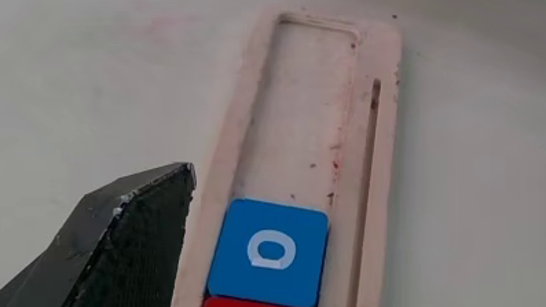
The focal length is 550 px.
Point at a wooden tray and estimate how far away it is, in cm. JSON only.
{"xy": [310, 125], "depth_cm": 19.5}
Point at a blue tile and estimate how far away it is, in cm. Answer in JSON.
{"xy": [270, 244], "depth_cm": 16.0}
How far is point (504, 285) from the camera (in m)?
0.172
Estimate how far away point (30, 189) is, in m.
0.172
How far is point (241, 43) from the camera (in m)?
0.216
